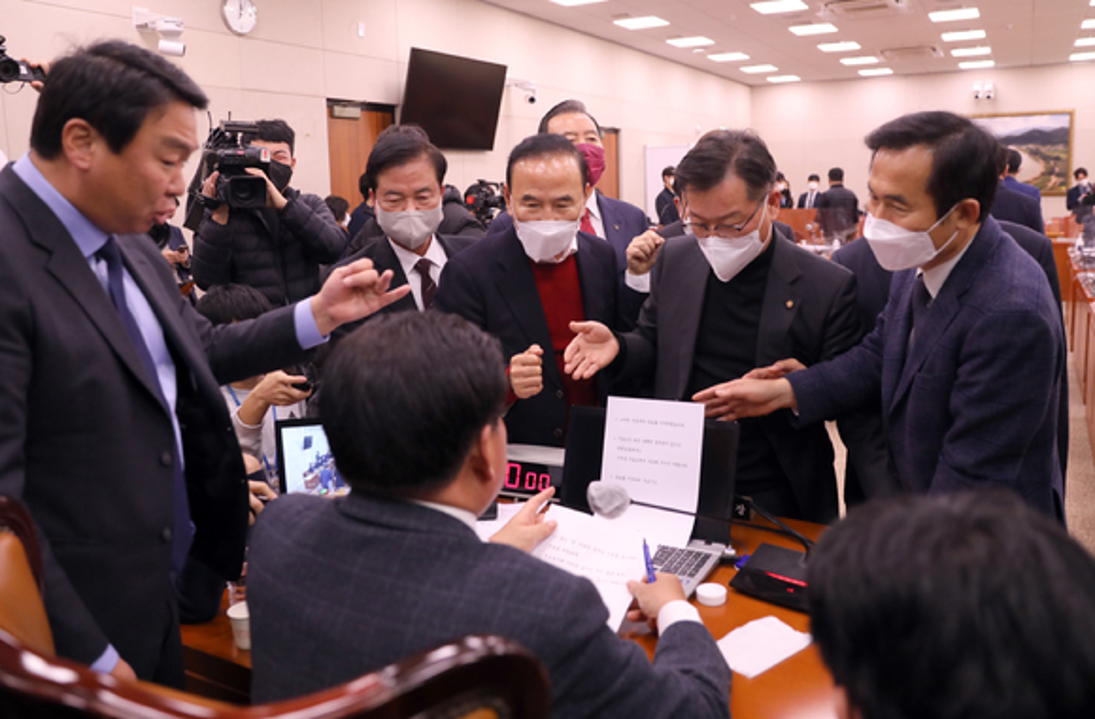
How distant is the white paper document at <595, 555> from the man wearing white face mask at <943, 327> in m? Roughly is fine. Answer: 0.8m
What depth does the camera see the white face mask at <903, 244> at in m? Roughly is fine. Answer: 2.2m
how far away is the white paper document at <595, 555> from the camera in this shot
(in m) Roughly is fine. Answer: 2.1m
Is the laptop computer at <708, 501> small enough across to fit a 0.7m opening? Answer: yes
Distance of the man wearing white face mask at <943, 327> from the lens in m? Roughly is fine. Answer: 2.2m
